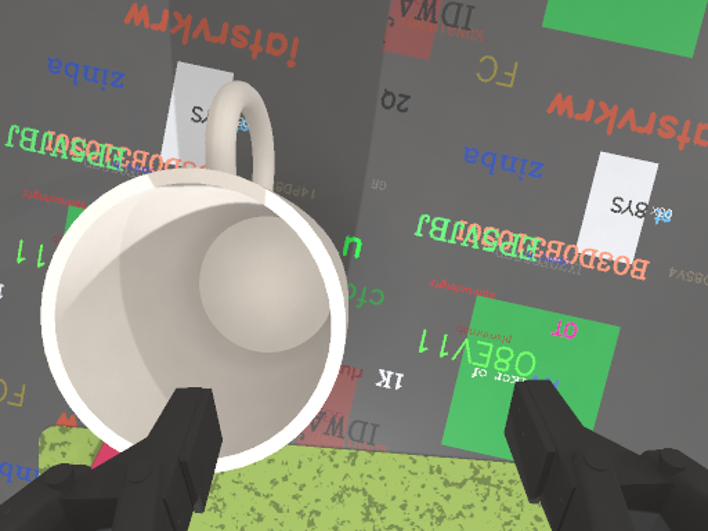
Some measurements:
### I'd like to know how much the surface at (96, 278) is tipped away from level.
89°

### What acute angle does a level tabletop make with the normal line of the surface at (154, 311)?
4°

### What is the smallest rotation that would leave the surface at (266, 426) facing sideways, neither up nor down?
1°

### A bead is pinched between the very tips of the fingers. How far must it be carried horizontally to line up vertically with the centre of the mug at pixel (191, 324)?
2.2 in

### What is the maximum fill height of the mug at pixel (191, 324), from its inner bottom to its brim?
4.2 in

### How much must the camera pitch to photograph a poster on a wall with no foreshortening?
85°

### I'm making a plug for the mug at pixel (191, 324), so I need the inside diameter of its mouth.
3.4 in

